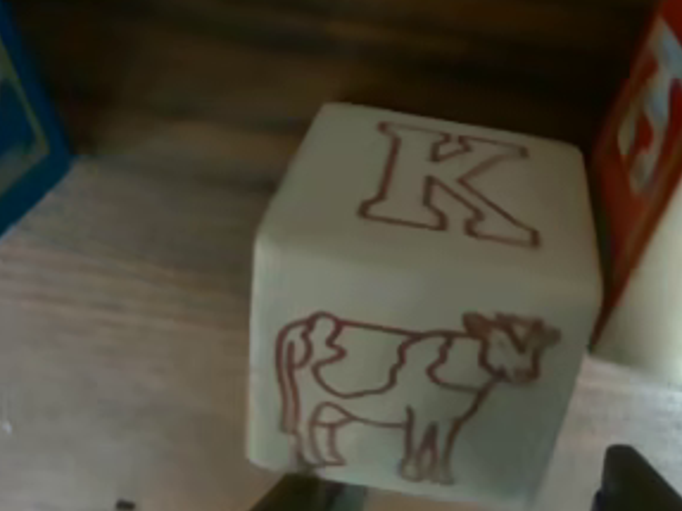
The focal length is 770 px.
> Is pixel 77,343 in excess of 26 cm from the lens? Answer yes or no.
No.
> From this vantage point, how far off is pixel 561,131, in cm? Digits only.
8.8
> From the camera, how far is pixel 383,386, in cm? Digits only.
6.9
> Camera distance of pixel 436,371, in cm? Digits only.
6.7
